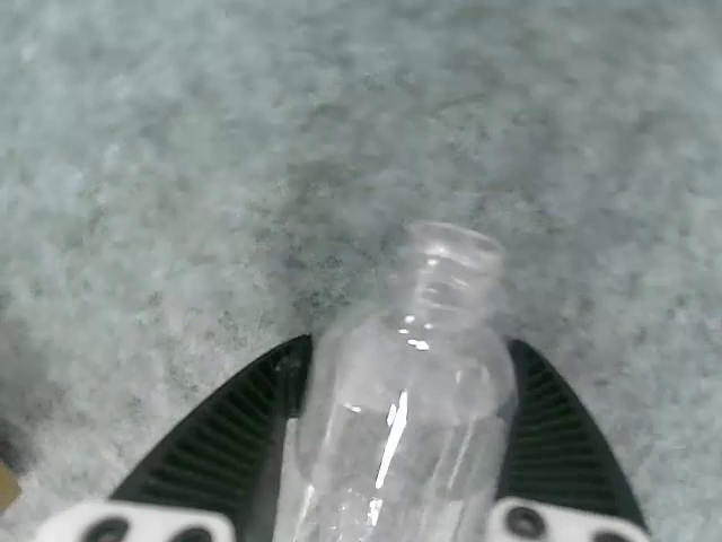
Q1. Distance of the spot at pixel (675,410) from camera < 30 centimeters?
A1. yes

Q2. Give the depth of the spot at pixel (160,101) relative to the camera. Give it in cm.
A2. 10.6 centimeters

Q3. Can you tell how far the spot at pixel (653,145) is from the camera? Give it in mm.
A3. 105 millimeters

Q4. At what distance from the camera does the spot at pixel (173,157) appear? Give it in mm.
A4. 109 millimeters

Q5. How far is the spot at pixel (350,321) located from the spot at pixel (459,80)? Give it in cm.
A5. 5.6 centimeters

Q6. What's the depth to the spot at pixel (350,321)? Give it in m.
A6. 0.116 meters

